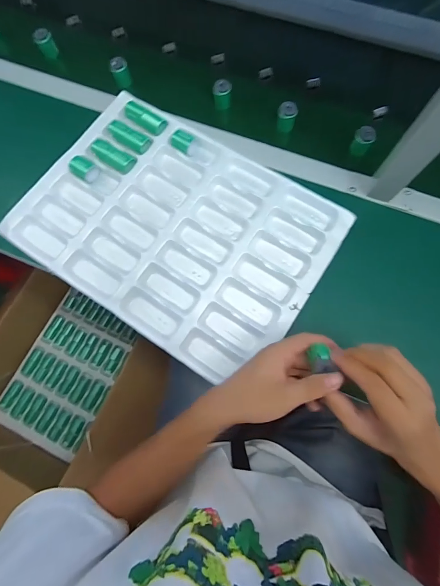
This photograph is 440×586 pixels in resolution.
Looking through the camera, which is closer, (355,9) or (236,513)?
(236,513)

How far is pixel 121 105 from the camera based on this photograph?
0.514 metres

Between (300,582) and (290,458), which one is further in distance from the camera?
(290,458)

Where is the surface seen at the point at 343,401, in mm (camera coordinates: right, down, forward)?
(128, 112, 332)

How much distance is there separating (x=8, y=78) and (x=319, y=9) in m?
0.635

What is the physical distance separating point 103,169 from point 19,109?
327mm

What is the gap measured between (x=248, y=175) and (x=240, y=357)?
289mm

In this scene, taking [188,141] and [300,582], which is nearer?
[300,582]

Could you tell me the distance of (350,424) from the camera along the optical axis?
0.331 m

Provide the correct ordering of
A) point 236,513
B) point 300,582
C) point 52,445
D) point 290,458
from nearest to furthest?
point 300,582, point 236,513, point 290,458, point 52,445

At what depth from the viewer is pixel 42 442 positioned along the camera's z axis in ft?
2.994

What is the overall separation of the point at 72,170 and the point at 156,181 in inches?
5.45

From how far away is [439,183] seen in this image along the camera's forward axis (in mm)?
774

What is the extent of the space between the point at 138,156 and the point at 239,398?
40.2 cm

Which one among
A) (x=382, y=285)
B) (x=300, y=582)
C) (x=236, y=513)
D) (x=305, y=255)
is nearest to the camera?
(x=300, y=582)

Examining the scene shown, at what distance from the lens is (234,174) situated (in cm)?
50.2

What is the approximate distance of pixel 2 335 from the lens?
2.861 ft

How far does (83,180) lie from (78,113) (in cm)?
35.8

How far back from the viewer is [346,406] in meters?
0.331

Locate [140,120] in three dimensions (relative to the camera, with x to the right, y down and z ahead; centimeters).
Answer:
(-13.4, -29.2, 50.0)

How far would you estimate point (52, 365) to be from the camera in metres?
0.957

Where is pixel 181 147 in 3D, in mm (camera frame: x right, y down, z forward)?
(-62, -240, 492)

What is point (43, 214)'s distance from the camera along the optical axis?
49.2cm
